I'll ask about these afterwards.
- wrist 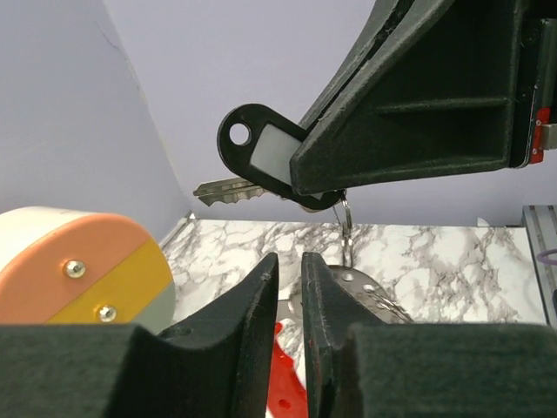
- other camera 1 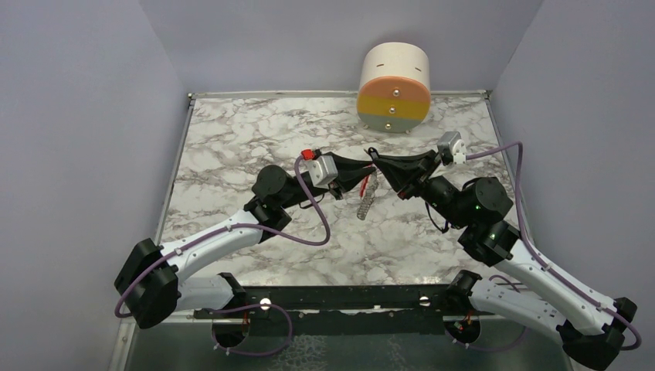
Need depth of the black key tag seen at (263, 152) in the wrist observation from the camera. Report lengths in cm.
Around 12.2 centimeters.
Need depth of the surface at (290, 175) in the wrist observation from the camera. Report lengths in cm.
12.3 centimeters, roughly.
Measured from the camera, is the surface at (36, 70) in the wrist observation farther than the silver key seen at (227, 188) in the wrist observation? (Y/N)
Y
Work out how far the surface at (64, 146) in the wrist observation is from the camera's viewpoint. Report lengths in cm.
66.5 centimeters.
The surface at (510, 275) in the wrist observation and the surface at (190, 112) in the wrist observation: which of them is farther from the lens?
The surface at (190, 112) in the wrist observation is farther.
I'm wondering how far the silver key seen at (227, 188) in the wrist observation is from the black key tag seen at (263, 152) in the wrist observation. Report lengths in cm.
It's about 1.6 centimeters.
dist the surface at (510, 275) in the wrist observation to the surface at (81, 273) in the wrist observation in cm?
58.3 centimeters or so.
